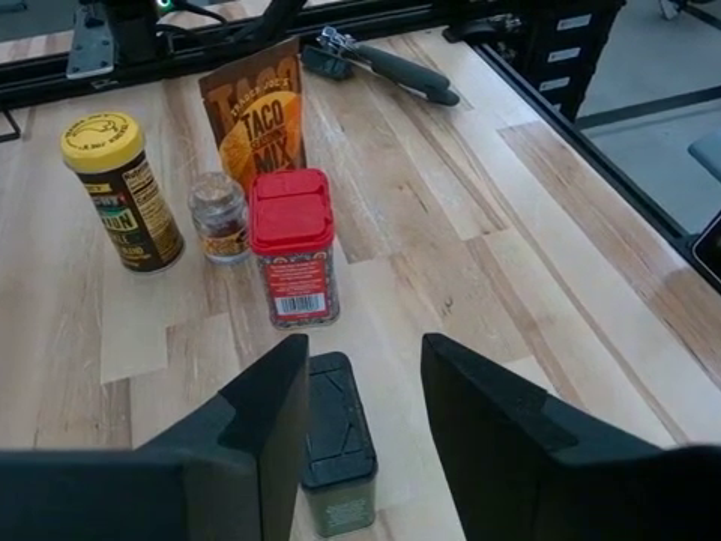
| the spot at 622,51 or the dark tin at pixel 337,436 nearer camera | dark tin at pixel 337,436 |
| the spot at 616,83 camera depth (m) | 1.980 |
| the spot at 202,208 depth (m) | 0.324 |
